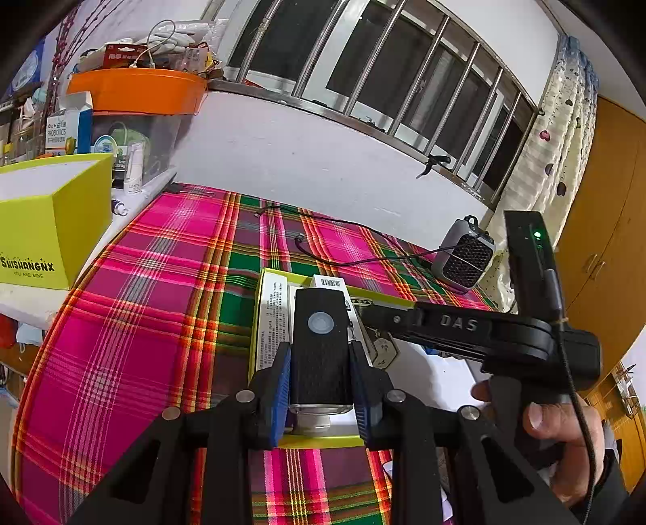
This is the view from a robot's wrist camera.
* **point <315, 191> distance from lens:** 62.4 centimetres
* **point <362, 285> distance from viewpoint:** 33.3 centimetres
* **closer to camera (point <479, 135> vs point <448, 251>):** Point <448, 251>
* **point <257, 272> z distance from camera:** 27.1 centimetres
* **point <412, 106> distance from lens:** 59.8 centimetres
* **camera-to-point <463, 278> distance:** 44.5 centimetres
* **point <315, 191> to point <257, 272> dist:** 42.6 centimetres
